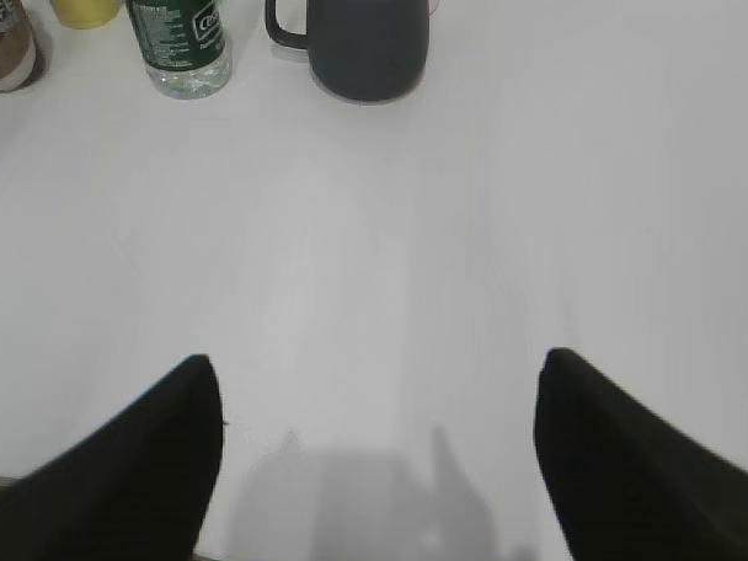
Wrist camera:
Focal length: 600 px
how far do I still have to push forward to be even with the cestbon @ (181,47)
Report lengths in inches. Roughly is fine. That'd be 13 inches.
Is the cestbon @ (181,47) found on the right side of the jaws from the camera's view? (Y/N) N
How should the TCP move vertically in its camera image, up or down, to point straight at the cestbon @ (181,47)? I'd say up.
